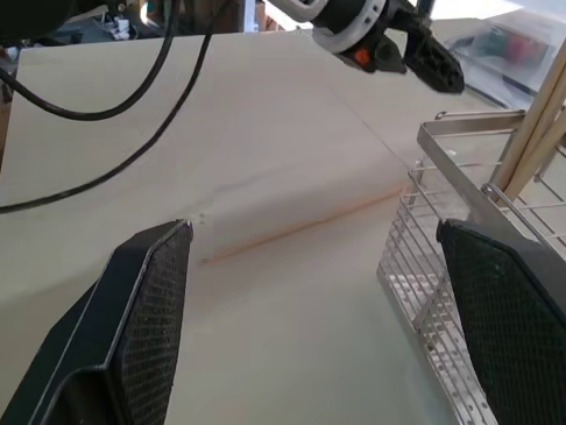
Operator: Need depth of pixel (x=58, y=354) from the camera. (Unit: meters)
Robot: about 0.059 meters
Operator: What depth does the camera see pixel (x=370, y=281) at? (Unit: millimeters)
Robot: about 366 millimeters
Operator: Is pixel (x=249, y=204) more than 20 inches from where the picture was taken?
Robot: nope
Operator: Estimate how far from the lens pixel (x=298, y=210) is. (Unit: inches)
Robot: about 16.6 inches
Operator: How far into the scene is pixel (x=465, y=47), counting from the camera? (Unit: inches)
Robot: about 28.5 inches
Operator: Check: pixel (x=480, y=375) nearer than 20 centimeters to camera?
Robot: yep
